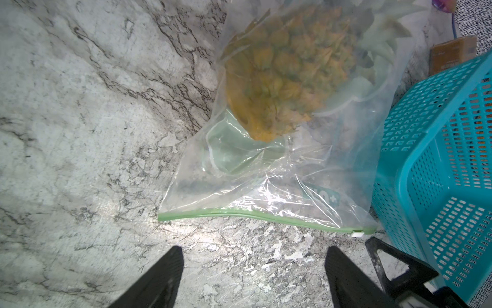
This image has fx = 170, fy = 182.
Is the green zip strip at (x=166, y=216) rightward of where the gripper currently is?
no
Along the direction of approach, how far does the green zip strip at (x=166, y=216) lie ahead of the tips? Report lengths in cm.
9.3 cm
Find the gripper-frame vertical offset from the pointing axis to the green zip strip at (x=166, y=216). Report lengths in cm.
down 6.7 cm
